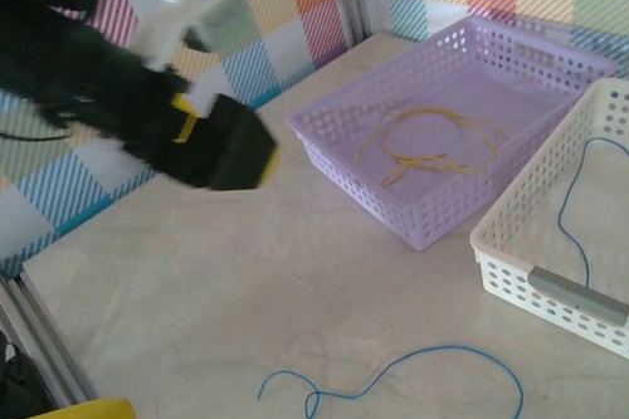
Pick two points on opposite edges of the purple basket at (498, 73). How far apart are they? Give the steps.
Physical size ≈ 33.9 cm
Opposite edges: (346, 191), (555, 43)
Size in pixels = sqrt((555 - 346)^2 + (191 - 43)^2) = 256 px
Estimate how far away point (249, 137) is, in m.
0.321
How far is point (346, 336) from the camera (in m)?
0.495
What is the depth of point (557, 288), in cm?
39.4
